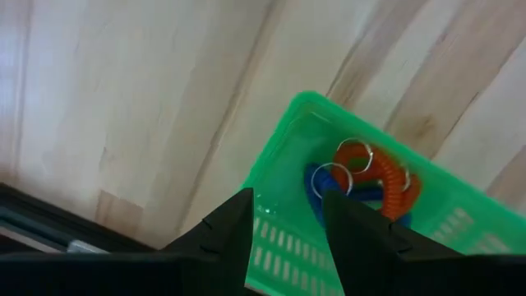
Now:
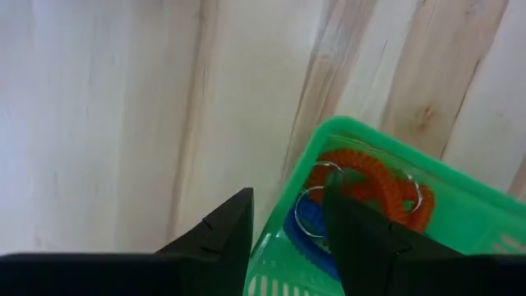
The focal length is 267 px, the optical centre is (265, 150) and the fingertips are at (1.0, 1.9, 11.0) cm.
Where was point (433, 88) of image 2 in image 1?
[435, 106]
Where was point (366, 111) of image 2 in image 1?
[377, 111]
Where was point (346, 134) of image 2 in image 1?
[352, 130]
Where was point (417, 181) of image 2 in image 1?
[409, 169]
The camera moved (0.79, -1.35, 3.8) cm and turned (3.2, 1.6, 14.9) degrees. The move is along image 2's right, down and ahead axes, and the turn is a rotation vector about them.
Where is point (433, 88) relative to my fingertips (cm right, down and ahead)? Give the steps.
In image 1: (435, 106)
Lens distortion: small
Without the rotation = (435, 106) rotated by (-3.2, -1.6, -14.9) degrees = (408, 82)
Shift in x = 408 - 433 = -25 px
Pixels from centre = 408 - 265 = 143 px
Depth = (focal length · move right - pixels from centre · move ahead) / shift = (267 · 0.79 - 143 · 3.8) / (-25) = (210.93 - 543.4) / (-25) = -332.47 / (-25) = 13.3 cm
Right of the camera = (x - centre x) · depth / focal length = (433 - 265) · 13.3 / 267 = 8.4 cm
Down from the camera = (y - centre y) · depth / focal length = (88 - 150) · 13.3 / 267 = -3.1 cm
From the fingertips = (right, down, depth) - fingertips = (8.4, -3.1, 13.3) - (1.0, 1.9, 11.0) = (7.4, -5.0, 2.3) cm
Between the fingers? no
